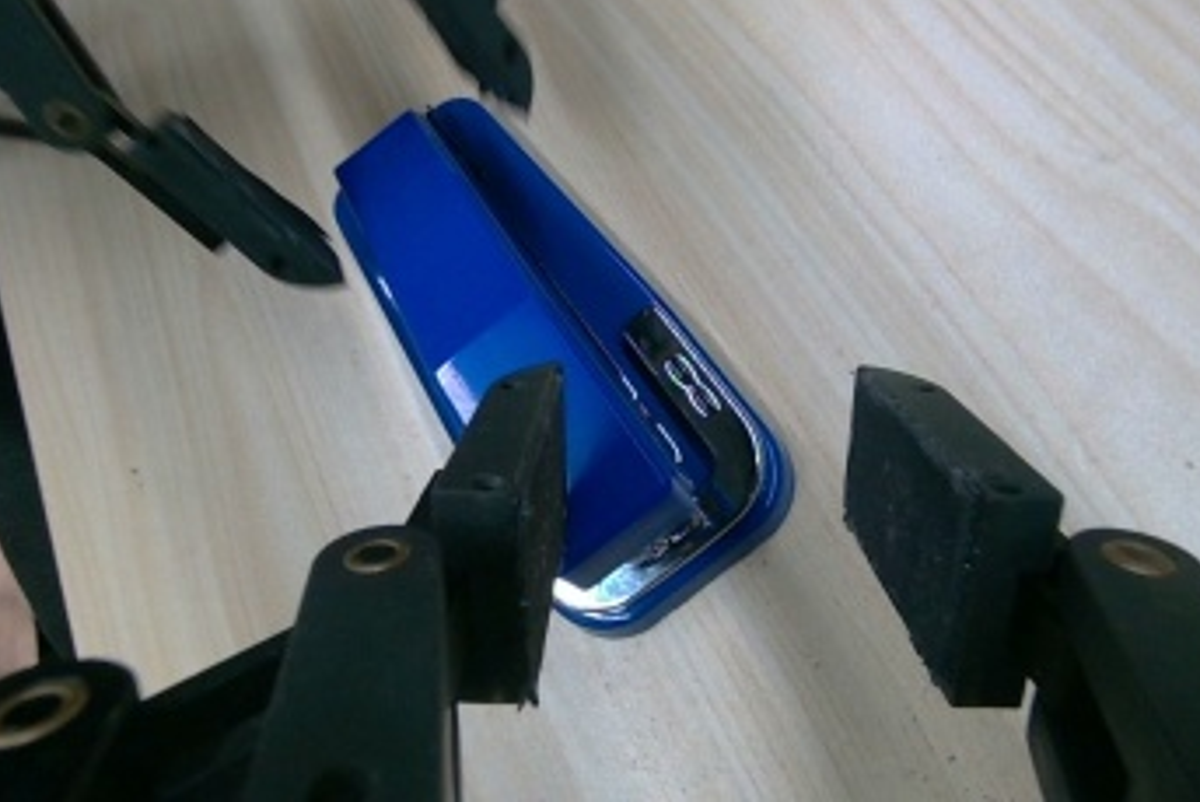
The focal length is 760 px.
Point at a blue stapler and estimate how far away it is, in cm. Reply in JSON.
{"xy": [505, 288], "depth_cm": 13.2}
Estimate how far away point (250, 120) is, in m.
0.224
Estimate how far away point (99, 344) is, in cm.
21.6
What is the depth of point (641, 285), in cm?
16.7
